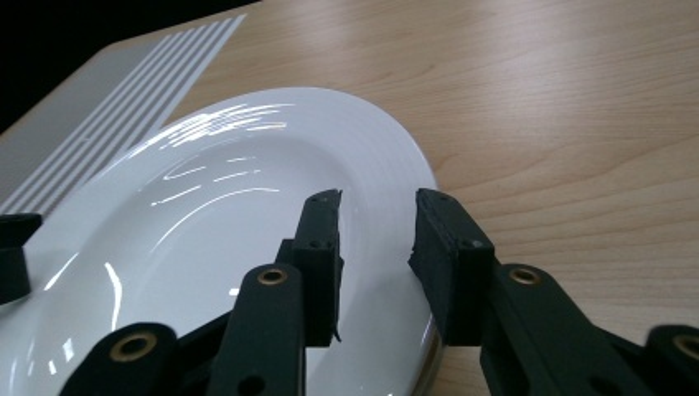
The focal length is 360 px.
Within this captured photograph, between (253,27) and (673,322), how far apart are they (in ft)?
1.560

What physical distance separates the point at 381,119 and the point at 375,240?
7.1 centimetres

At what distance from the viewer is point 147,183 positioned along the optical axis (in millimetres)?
203

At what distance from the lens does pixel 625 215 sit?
0.154m

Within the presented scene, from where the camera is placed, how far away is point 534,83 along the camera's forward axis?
0.223 m

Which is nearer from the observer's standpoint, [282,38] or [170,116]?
[170,116]

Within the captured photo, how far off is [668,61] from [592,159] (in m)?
0.086

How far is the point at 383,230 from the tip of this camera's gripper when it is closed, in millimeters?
6

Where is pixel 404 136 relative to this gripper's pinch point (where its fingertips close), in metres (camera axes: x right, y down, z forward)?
(0.015, -0.033, 0.040)

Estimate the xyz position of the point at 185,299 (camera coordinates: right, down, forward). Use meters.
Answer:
(-0.081, 0.051, 0.177)

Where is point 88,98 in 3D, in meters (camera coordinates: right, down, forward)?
(-0.346, -0.132, 0.472)

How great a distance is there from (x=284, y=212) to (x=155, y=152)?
0.090 metres

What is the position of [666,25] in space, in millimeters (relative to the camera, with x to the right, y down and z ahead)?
(195, -105, 219)

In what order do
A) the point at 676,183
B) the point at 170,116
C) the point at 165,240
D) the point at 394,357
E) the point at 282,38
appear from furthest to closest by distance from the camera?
the point at 282,38 > the point at 170,116 > the point at 165,240 > the point at 676,183 > the point at 394,357

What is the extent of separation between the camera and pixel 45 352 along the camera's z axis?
156 millimetres

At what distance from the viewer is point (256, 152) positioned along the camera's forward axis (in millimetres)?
199

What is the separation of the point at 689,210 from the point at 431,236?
0.136 metres

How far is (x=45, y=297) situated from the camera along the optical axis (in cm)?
16.9

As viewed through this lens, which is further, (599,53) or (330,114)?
(599,53)

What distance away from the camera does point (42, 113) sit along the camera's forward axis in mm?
493

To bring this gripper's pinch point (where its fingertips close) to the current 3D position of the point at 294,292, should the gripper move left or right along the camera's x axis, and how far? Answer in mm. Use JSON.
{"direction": "left", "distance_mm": 19}

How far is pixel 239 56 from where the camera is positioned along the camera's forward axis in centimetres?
40.0

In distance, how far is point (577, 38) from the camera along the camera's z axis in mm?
237

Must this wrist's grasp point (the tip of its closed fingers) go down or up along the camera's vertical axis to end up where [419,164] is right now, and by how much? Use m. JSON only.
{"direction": "up", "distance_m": 0.019}

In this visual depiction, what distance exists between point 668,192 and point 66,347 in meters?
0.277

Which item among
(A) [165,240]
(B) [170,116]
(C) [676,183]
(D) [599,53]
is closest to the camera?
(C) [676,183]
